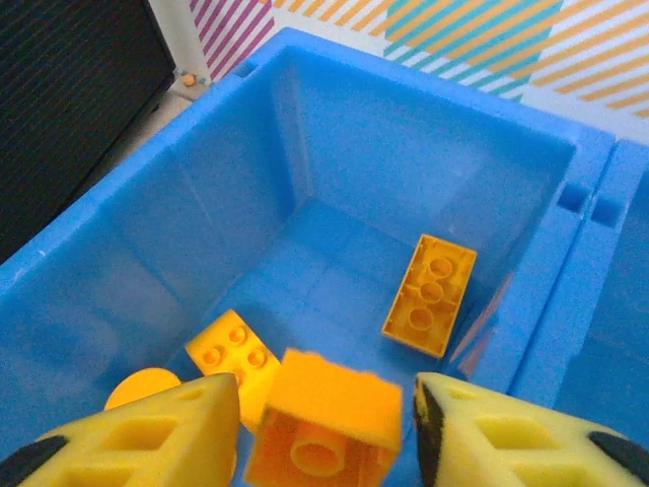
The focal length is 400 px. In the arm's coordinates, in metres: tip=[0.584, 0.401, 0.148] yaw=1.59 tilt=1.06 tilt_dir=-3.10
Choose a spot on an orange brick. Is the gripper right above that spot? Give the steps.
Orange brick: pixel (330, 420)
Going straight down, the gripper lands at: (326, 395)
Gap right in the image ≈ 0.001 m
Gap up in the image ≈ -0.006 m
Image right, in the arm's axes = (cos(yaw), sin(yaw)) = (cos(1.59), sin(1.59)) = (-0.019, 1.000)
Image up, in the arm's axes = (-sin(yaw), cos(yaw)) = (-1.000, -0.019)
Move = gap right × image right + gap up × image up = 0.001 × (-0.019, 1.000) + (-0.006) × (-1.000, -0.019) = (0.006, 0.001) m
Goal = tip + move = (0.584, 0.401) + (0.006, 0.001) = (0.590, 0.402) m
Distance to move = √(0.006² + 0.001²) = 0.006 m
Lined up (within 0.02 m)? 0.006 < 0.02, so yes
